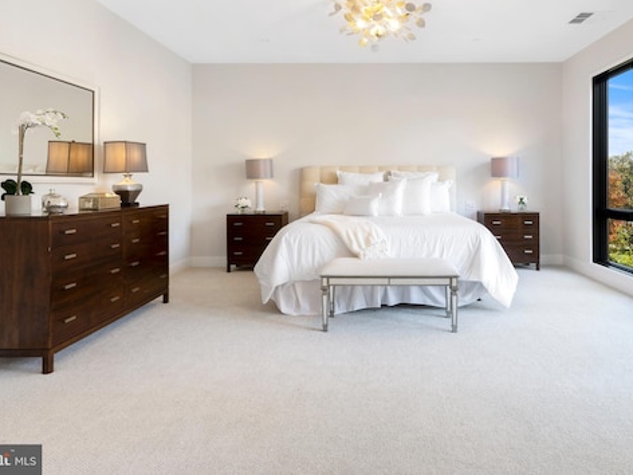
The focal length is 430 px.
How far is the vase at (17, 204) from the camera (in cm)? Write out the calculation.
Opposite edges: (4, 205), (32, 205)
True span ≈ 17.7 cm
Span in the image = 32 − 4 = 28 px
Distance from the camera = focal length × true span / span in the image = 430 × 17.7 / 28 = 271.8 cm
